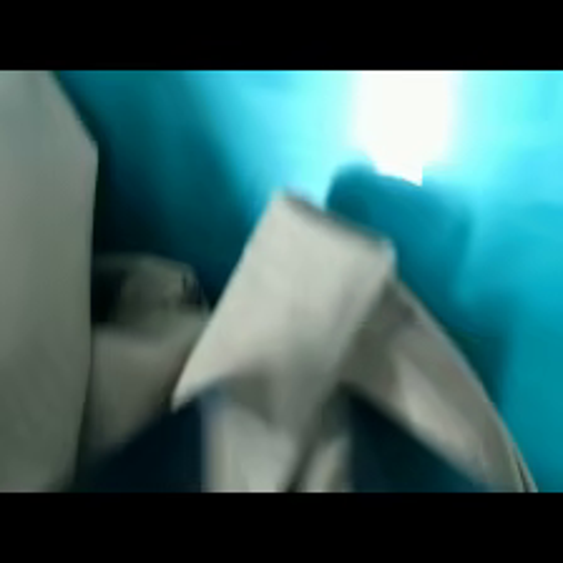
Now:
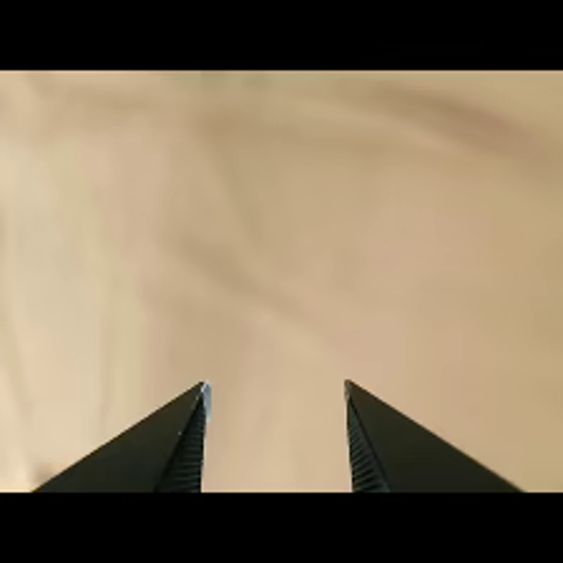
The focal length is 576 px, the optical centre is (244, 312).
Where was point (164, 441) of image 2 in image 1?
on the gripper
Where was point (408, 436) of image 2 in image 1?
on the gripper
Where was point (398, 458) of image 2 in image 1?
on the gripper
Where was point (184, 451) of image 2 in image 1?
on the gripper
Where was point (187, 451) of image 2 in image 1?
on the gripper
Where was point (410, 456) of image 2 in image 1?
on the gripper
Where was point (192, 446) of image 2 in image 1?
on the gripper
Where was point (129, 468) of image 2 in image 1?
on the gripper
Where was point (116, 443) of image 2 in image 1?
on the gripper
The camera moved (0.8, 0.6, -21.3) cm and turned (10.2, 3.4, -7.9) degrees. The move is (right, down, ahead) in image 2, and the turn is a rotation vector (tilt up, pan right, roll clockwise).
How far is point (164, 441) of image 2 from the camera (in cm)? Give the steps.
Same point in image 1: it moves with the camera, so can't triangulate
Depth ~ 12.9 cm
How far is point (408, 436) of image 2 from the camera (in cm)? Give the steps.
Same point in image 1: it moves with the camera, so can't triangulate
Depth ~ 12.9 cm
